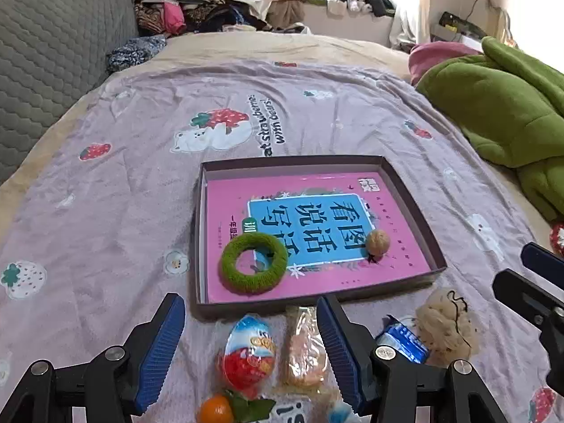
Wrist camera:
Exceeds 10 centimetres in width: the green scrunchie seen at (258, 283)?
no
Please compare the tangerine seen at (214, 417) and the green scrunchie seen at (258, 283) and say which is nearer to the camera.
The tangerine sits closer.
